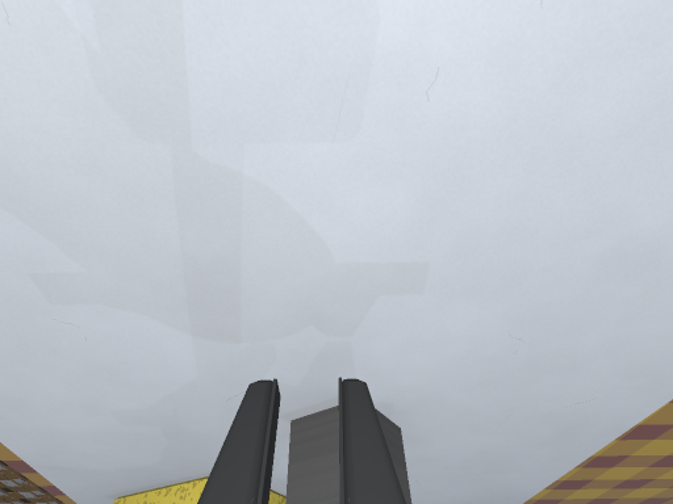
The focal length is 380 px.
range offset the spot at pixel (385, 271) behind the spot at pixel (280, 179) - 0.022 metres
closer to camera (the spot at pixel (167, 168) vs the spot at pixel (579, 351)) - the spot at pixel (167, 168)
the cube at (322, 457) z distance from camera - 0.161 metres
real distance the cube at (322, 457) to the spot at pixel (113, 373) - 0.091 metres
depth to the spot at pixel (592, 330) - 0.138 metres
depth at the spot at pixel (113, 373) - 0.150 metres
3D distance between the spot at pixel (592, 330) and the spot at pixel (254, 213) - 0.126 metres
